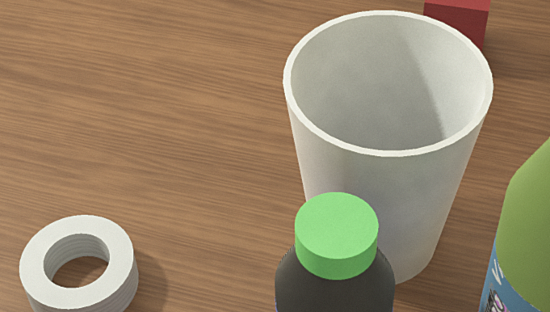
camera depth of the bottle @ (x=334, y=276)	353 millimetres
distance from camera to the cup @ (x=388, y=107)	476 millimetres
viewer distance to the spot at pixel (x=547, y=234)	312 millimetres
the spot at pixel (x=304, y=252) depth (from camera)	351 millimetres
